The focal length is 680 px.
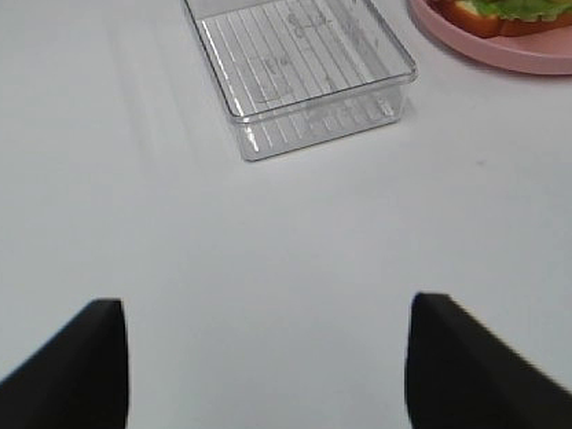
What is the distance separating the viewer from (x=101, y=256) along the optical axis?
0.43m

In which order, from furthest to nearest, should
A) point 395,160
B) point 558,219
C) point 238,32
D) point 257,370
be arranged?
point 238,32 > point 395,160 > point 558,219 > point 257,370

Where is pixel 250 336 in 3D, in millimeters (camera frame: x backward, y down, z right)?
(-393, 69, -20)

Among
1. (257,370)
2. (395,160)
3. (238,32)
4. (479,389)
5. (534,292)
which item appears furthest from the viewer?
(238,32)

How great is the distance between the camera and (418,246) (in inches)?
16.82

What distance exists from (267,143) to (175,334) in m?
0.15

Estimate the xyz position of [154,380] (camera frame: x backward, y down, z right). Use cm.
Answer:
(-37.9, 9.0, -7.2)

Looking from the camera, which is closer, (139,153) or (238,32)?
(139,153)

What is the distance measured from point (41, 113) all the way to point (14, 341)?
192 mm

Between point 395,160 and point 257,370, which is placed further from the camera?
point 395,160

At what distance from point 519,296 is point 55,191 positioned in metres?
0.30

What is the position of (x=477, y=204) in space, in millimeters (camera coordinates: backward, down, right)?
(-447, -7, 124)

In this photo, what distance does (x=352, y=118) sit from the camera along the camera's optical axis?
480mm

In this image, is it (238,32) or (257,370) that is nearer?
(257,370)

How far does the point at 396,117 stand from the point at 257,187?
117 mm

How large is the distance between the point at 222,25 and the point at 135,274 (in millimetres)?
251

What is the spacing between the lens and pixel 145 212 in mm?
450

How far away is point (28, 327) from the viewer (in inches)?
15.78

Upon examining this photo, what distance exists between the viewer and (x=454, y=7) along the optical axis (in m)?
0.54

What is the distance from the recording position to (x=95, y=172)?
47.3 cm

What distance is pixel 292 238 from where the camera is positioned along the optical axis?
434 mm

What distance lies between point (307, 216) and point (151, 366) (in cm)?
13.6

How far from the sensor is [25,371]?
0.09 metres
